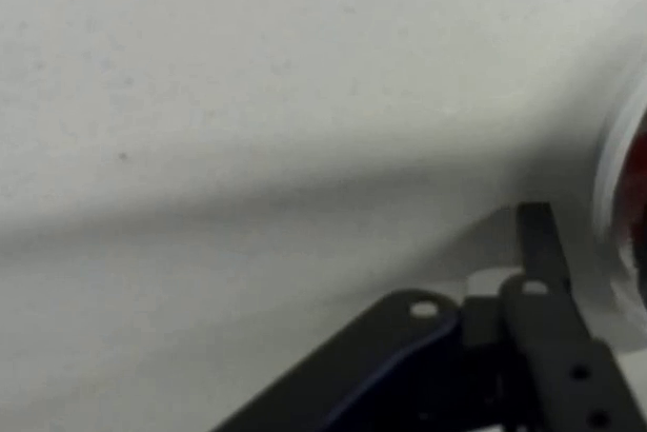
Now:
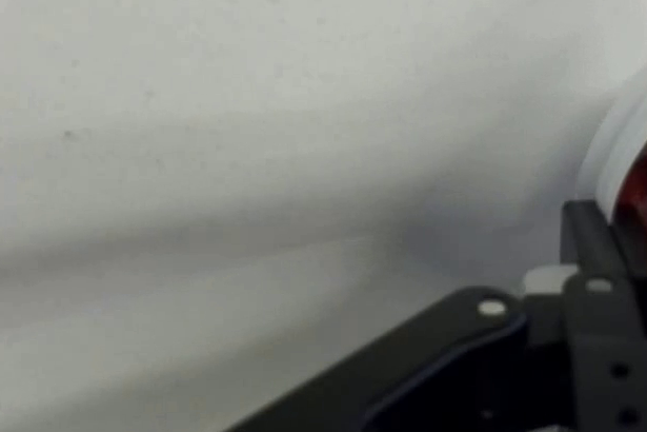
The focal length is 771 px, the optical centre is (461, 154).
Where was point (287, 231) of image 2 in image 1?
[357, 252]
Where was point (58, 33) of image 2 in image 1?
[103, 37]
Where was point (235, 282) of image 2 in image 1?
[299, 304]
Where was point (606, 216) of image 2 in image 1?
on the gripper
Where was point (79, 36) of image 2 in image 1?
[126, 41]
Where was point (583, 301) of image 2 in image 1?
on the gripper
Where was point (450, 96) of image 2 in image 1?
[550, 108]
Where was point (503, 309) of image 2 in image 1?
on the gripper
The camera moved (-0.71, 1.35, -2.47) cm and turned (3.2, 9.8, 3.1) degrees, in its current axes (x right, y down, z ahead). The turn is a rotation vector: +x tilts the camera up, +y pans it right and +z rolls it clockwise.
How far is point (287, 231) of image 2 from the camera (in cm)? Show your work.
Match in image 1: (357, 252)
Lens distortion: small
Without the rotation = (357, 252) rotated by (-3.2, -9.8, -3.1) degrees = (224, 310)
Parallax in y = 310 - 231 = 79 px
Pixels from centre = 310 - 154 = 156 px
Depth = (focal length · move down - pixels from centre · move ahead) / parallax = (771 · 1.35 - 156 · (-2.47)) / 79 = (1040.85 - (-385.32)) / 79 = 1426.17 / 79 = 18.1 cm
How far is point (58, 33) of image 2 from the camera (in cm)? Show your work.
Match in image 1: (103, 37)
Lens distortion: small
Without the rotation = (103, 37) rotated by (-3.2, -9.8, -3.1) degrees = (-75, 96)
Parallax in x = -75 - 58 = -133 px
Pixels from centre = -75 - 461 = -536 px
Depth = (focal length · move right - pixels from centre · move ahead) / parallax = (771 · (-0.71) - (-536) · (-2.47)) / (-133) = (-547.41 - 1323.92) / (-133) = -1871.33 / (-133) = 14.1 cm
